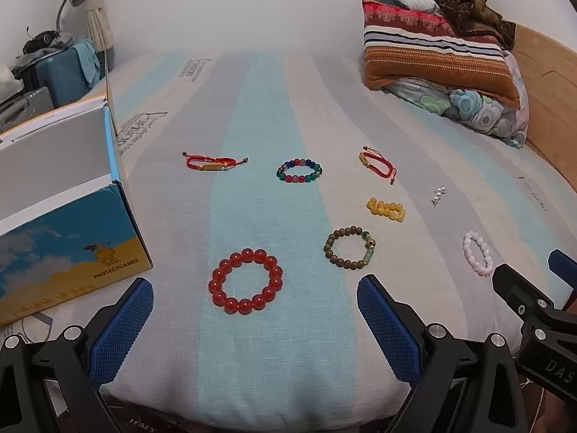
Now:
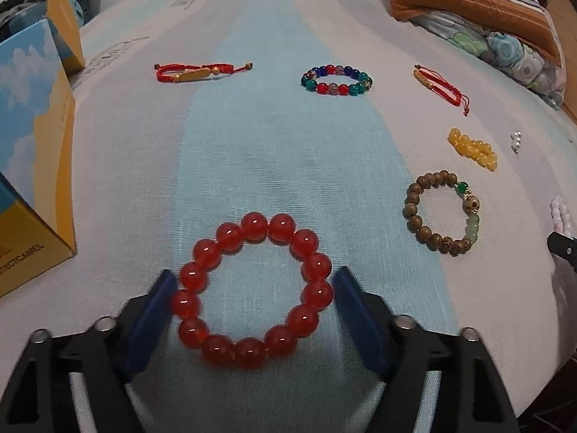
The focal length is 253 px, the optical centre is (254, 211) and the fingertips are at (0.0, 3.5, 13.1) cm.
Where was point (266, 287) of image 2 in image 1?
[252, 280]
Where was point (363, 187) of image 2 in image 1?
[303, 236]
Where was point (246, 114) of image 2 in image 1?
[244, 196]
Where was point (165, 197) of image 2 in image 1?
[203, 238]
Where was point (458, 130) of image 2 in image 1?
[375, 198]
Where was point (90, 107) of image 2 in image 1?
[140, 177]
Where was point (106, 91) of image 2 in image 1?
[149, 166]
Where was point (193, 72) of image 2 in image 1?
[211, 165]
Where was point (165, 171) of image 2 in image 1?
[202, 226]
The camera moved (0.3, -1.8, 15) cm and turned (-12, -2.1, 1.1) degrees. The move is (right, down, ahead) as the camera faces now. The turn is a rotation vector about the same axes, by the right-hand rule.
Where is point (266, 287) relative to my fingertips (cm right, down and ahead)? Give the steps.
In image 1: (252, 280)
Lens distortion: small
Without the rotation = (252, 280) rotated by (12, 2.1, -1.1) degrees = (262, 225)
Shift in y = 225 − 287 = -62 px
Pixels from centre = 225 − 211 = 14 px
Depth = (focal length × move down − pixels from centre × move ahead) ÷ shift = (253 × (-1.8) − 14 × 15) ÷ (-62) = (-455.4 − 210) ÷ (-62) = -665.4 ÷ (-62) = 10.7 cm
Right of the camera = (x − centre x) × depth ÷ focal length = (266 − 254) × 10.7 ÷ 253 = 0.5 cm
Down from the camera = (y − centre y) × depth ÷ focal length = (287 − 211) × 10.7 ÷ 253 = 3.2 cm
From the fingertips = (right, down, depth) − fingertips = (0.5, 3.2, 10.7) − (0.0, 3.5, 13.1) = (0.5, -0.3, -2.4) cm
Is that point where the fingertips would close? yes
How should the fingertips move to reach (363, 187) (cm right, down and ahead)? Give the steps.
In image 1: (303, 236)
Lens distortion: too large to triangulate
Estimated depth ≈ 13.7 cm
Right of the camera ≈ 6.3 cm
Down from the camera ≈ -1.4 cm
From the fingertips = (right, down, depth) − fingertips = (6.3, -1.4, 13.7) − (0.0, 3.5, 13.1) = (6.3, -4.9, 0.6) cm
Is that point where the fingertips would close? no
